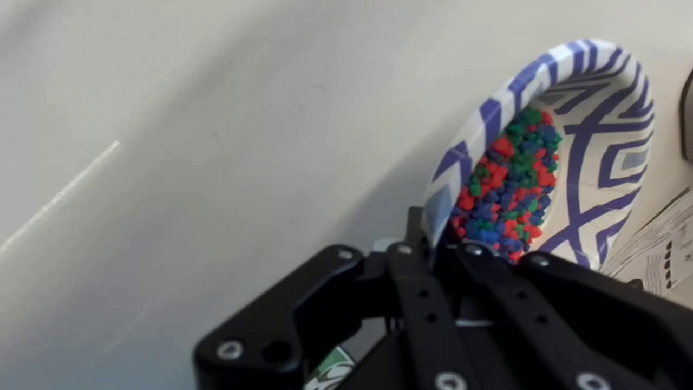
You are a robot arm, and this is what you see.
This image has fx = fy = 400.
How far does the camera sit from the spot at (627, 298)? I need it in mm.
102

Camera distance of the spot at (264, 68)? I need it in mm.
202

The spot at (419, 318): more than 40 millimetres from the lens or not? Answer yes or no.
Yes

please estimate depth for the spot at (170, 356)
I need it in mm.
253

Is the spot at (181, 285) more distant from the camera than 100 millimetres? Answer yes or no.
Yes

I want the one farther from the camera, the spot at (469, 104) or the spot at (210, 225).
spot at (469, 104)

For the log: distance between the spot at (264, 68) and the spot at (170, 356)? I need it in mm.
188

